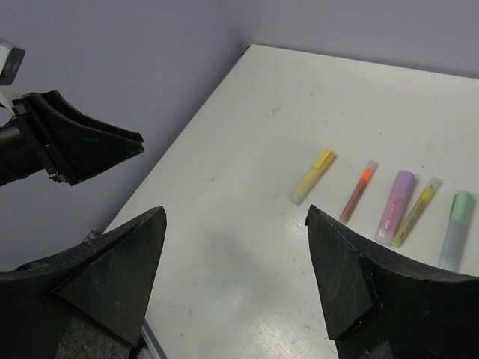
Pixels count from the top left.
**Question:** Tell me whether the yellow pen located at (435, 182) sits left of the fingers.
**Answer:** No.

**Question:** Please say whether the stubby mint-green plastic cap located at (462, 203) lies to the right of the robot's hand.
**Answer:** Yes.

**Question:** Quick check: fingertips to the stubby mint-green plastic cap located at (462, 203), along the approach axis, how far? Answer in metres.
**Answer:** 0.144 metres ahead.

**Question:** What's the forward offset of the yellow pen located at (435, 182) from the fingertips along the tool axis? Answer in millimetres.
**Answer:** Roughly 193 millimetres.

